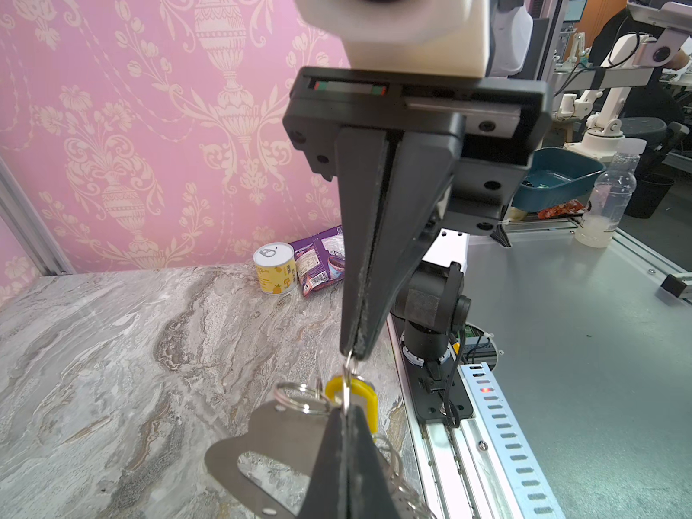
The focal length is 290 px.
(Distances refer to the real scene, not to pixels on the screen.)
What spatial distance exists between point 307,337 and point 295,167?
1.080ft

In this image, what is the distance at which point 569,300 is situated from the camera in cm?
50.8

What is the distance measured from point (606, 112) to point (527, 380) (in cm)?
101.8

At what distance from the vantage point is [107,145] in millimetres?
559

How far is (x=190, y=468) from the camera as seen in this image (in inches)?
13.05

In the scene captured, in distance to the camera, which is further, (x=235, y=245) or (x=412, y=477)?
(x=235, y=245)

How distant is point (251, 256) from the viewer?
714 mm

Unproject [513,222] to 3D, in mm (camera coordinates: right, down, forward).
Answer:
(410, -86, 711)

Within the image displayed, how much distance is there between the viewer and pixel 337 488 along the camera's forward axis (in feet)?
0.21

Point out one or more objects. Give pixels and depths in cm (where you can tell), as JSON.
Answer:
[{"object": "purple packet", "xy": [320, 261], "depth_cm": 57.3}, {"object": "yellow key", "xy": [363, 400]}, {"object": "keyring", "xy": [270, 434]}, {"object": "yellow can", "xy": [274, 269], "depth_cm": 52.7}]

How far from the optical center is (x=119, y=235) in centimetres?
66.1

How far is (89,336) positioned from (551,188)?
3.098 ft

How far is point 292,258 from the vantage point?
546mm

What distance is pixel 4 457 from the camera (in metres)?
0.35

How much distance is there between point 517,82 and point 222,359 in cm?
46.8

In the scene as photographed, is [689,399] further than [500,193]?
Yes

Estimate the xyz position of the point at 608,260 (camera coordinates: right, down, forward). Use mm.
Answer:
(535, 2, 590)

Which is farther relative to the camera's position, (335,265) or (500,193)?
(335,265)
